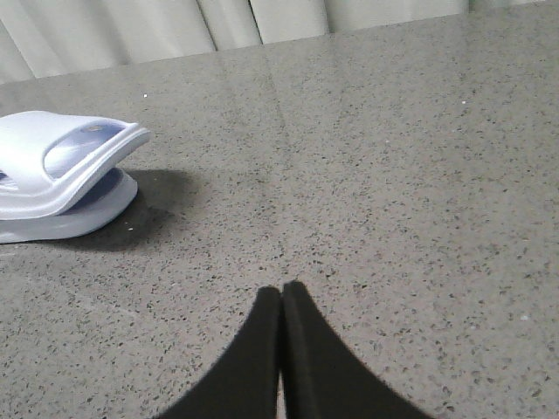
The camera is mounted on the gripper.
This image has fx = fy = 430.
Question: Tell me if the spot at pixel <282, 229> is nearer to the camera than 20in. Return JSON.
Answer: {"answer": true}

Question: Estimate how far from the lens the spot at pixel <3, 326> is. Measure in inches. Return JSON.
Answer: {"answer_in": 11.6}

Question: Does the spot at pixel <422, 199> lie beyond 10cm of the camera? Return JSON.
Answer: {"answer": true}

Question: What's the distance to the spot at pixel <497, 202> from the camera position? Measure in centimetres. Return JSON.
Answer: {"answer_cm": 26.4}

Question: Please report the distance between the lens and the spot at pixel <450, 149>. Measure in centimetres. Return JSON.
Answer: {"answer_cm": 31.4}

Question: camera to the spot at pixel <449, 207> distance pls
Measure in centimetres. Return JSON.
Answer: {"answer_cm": 27.1}

